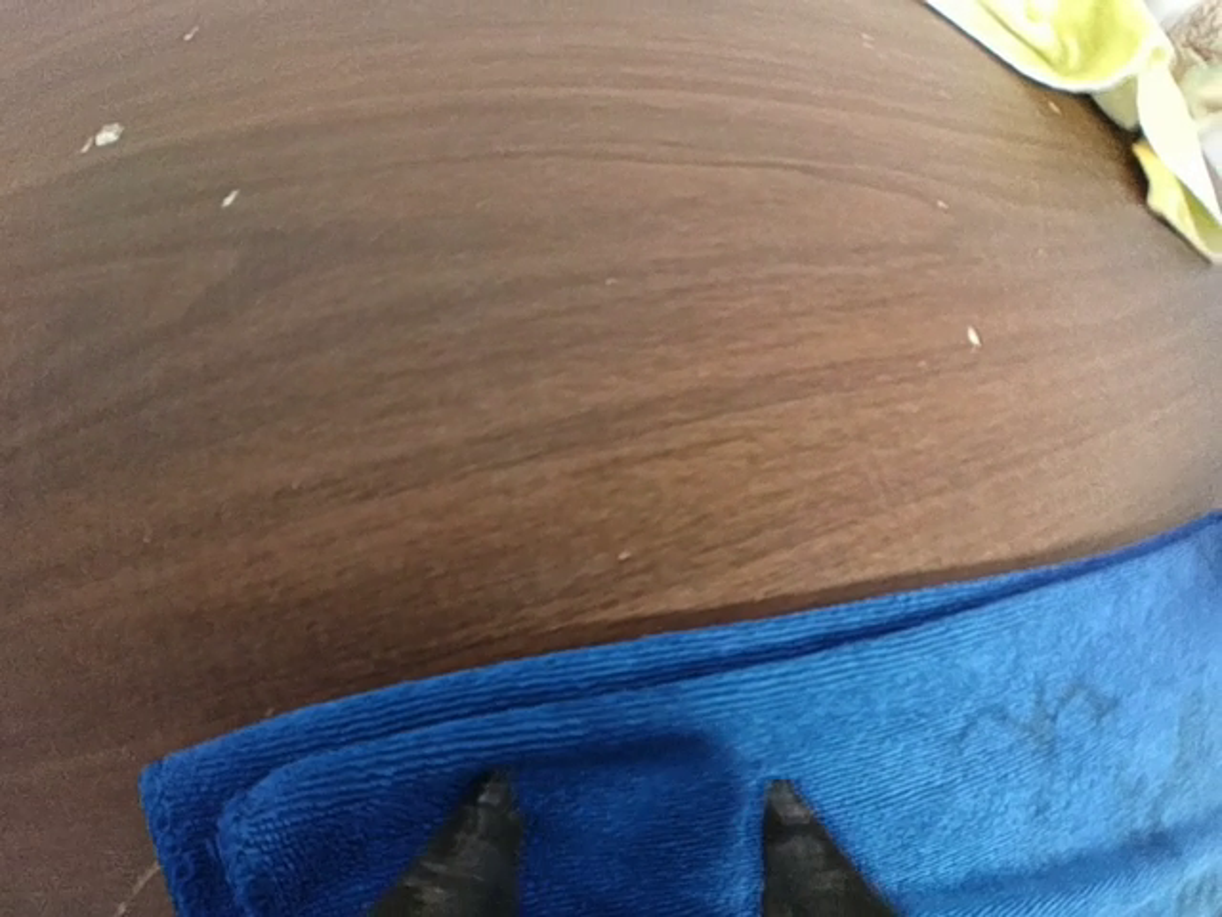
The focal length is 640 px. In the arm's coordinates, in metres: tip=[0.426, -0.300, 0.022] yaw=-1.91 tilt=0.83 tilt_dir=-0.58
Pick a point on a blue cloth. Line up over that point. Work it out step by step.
Blue cloth: at (1003, 740)
Going straight down, the gripper lands at: (620, 803)
Offset right in the image ≈ 0.088 m
Offset up in the image ≈ 0.005 m
Image right, in the arm's axes = (cos(yaw), sin(yaw)) = (cos(-1.91), sin(-1.91)) = (-0.333, -0.943)
Image up, in the arm's axes = (-sin(yaw), cos(yaw)) = (0.943, -0.333)
Move = offset right × image right + offset up × image up = 0.088 × (-0.333, -0.943) + 0.005 × (0.943, -0.333) = (-0.025, -0.085) m
New position = tip + move = (0.426, -0.300) + (-0.025, -0.085) = (0.401, -0.385) m
Length of the move = √((-0.025)² + (-0.085)²) = 0.089 m
Already lined up (within 0.02 m)? 0.089 ≥ 0.02, so no
